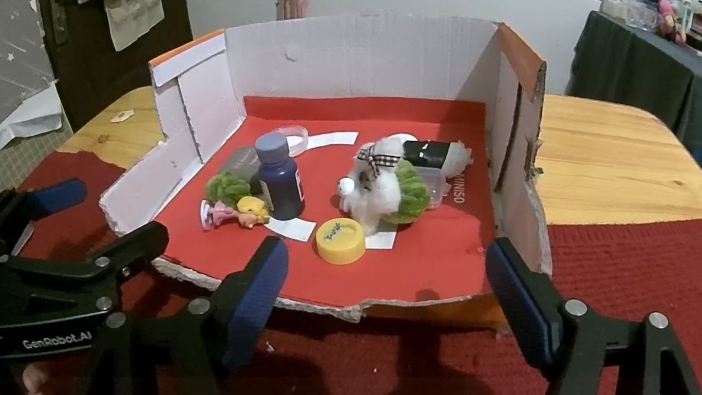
Which way would a fan aimed from the green fluffy ball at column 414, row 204 at the dark blue bottle at column 280, row 179 push the air, right or left as seen by the camera?
=> Left.
To find the dark blue bottle at column 280, row 179 in the image after spotting the green fluffy ball, should I look left or right?
=> Left.
